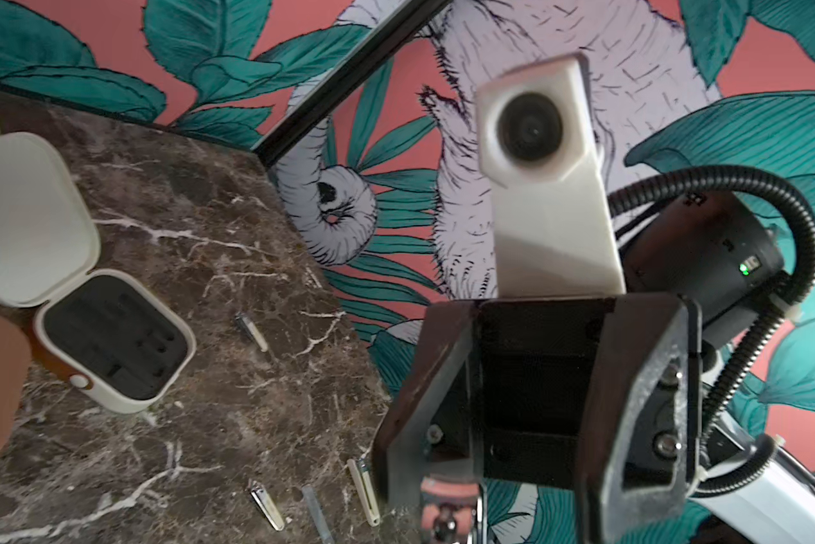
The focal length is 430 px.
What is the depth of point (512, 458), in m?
0.170
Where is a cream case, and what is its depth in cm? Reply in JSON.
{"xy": [0, 195], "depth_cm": 31.0}
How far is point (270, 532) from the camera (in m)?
0.438
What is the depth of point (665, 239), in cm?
21.5
